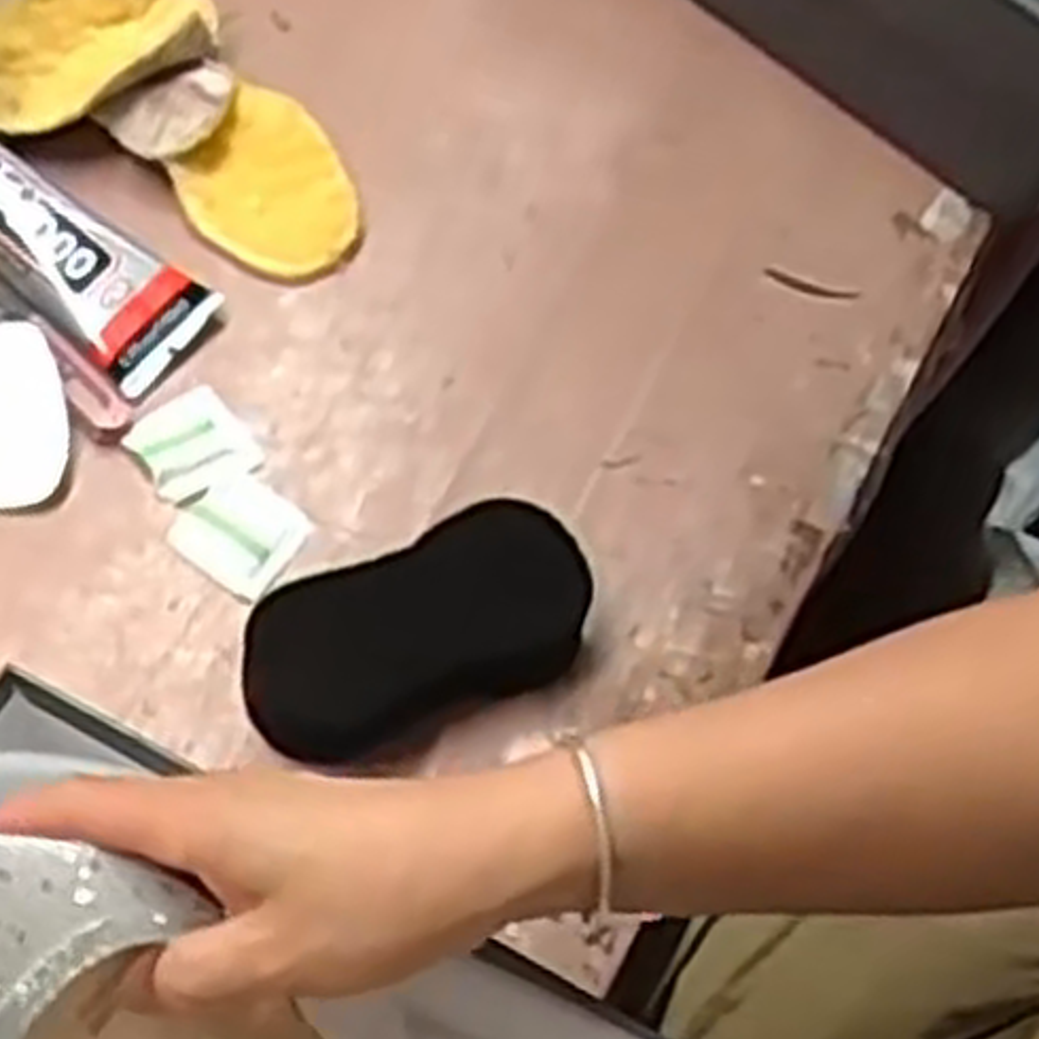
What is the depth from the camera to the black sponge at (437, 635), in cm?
61.6
